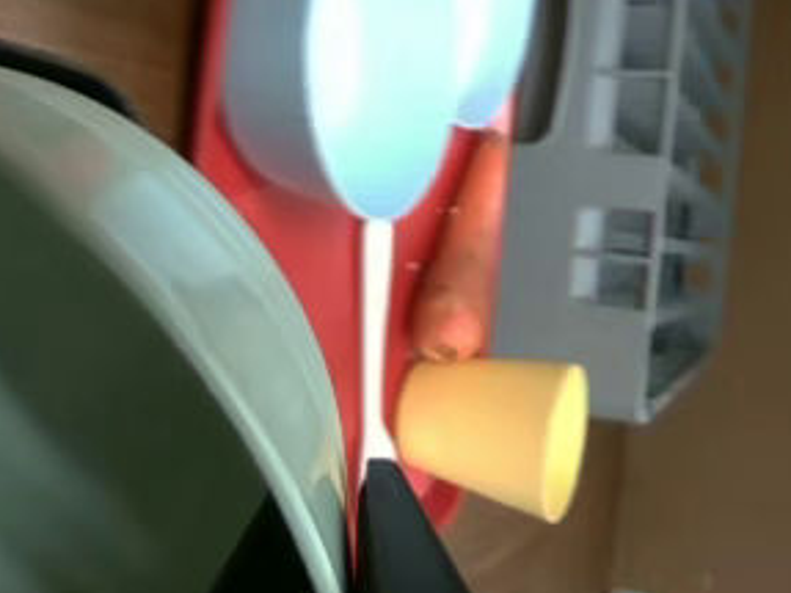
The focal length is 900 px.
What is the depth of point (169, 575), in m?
0.122
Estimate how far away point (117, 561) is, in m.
0.123
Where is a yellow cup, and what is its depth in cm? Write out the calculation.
Pixel: (491, 415)
Edges: (479, 491), (501, 360)
Size in the image = sqrt((501 - 479)^2 + (491 - 360)^2) = 133 px
True size: about 6.3 cm
Distance from the camera = focal length * true size / size in the image = 900 * 6.3 / 133 = 42.6 cm
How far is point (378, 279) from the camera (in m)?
0.411
